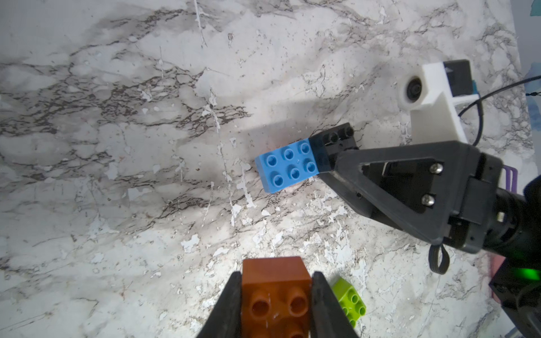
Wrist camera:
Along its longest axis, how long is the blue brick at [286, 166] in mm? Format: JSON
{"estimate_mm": 51}
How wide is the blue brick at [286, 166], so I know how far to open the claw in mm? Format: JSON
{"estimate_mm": 32}
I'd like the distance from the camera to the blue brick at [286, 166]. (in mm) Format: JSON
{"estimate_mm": 167}
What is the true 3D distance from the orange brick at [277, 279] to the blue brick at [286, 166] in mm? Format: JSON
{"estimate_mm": 97}
